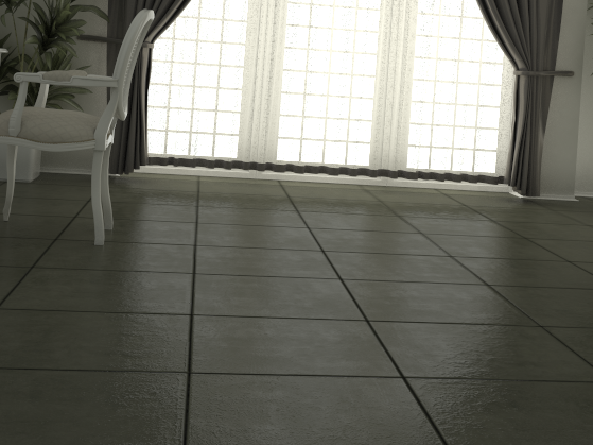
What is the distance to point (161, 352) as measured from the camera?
2783 mm

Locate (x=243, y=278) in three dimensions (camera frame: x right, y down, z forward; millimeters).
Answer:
(-205, 213, 3761)

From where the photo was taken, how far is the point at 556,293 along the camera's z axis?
3.85 metres

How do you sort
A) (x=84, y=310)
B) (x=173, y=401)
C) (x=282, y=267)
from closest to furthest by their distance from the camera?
(x=173, y=401) → (x=84, y=310) → (x=282, y=267)

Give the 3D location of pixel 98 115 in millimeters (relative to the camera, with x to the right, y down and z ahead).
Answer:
(-1394, -753, 6629)

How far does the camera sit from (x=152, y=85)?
6599mm

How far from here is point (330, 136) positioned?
6765mm

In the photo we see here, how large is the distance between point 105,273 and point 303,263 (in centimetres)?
86

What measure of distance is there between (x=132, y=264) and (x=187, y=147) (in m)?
2.87

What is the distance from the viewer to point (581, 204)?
6851mm

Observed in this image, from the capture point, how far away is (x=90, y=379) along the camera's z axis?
8.27 feet

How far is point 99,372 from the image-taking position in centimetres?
258

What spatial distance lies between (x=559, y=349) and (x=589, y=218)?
3302 millimetres

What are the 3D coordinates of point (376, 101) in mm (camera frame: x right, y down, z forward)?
(576, -870, 6748)

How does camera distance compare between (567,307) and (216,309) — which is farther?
(567,307)

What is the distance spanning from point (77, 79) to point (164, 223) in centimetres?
109

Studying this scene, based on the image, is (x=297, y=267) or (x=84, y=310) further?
(x=297, y=267)

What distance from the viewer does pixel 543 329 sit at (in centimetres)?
328

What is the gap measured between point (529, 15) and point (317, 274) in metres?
3.50

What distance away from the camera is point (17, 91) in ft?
20.4

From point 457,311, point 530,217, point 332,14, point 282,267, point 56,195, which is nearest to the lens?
point 457,311

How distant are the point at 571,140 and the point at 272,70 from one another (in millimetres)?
2336

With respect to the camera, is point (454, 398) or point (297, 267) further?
point (297, 267)
